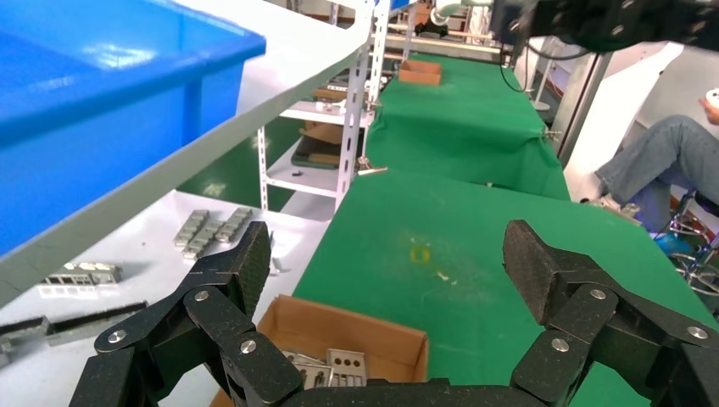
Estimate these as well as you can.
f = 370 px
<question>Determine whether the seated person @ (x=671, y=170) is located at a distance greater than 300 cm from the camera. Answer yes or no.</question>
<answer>no</answer>
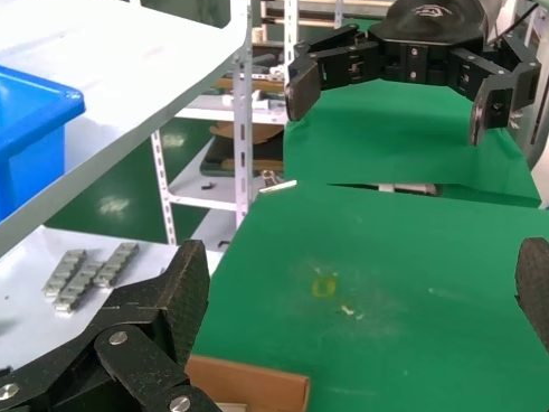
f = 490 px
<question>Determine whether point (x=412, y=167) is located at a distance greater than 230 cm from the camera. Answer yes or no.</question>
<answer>no</answer>
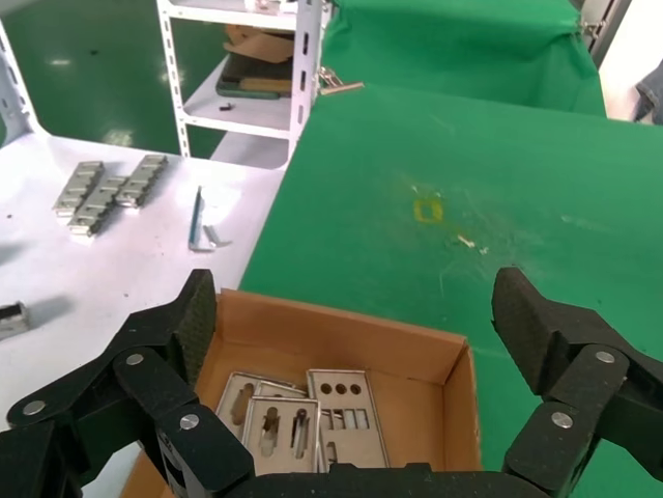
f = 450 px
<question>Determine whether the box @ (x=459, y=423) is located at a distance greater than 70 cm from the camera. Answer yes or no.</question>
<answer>no</answer>
